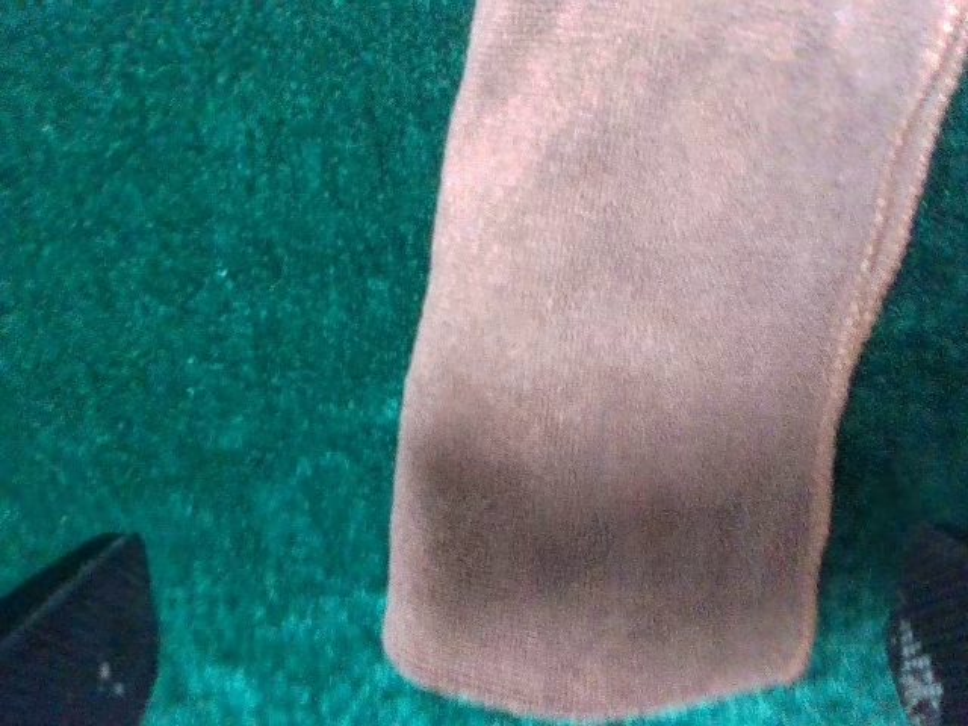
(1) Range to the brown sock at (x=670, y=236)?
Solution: Somewhere near 171 mm.
